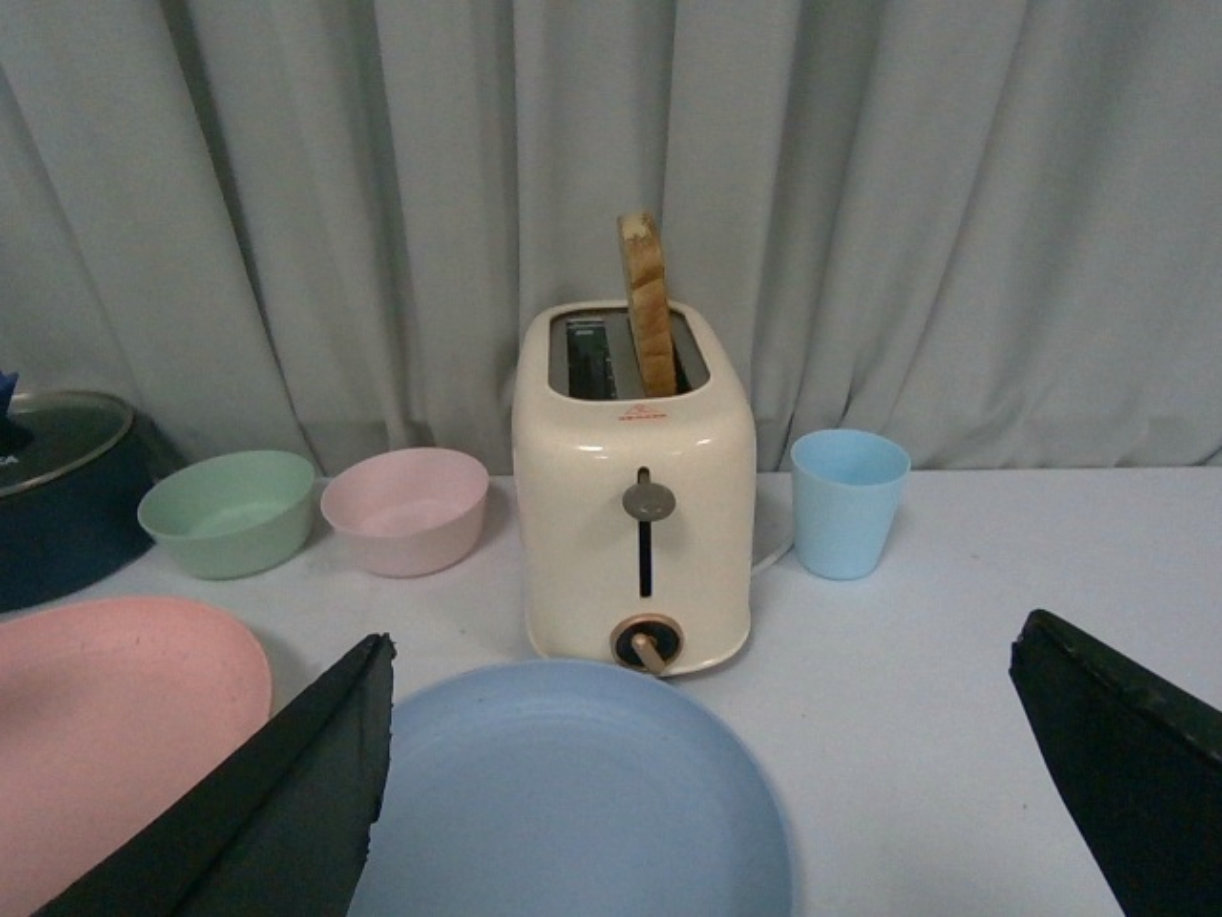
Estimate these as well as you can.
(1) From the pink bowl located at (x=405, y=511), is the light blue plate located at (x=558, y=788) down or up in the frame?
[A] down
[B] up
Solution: [A]
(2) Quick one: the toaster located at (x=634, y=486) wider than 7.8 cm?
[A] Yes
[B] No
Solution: [A]
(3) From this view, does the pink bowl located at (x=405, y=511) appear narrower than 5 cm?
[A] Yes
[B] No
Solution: [B]
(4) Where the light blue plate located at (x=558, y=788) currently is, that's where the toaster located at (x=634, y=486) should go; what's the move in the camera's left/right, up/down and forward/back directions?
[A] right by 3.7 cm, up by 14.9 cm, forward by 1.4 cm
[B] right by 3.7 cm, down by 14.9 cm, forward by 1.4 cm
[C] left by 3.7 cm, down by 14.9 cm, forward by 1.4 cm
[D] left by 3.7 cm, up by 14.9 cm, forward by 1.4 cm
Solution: [C]
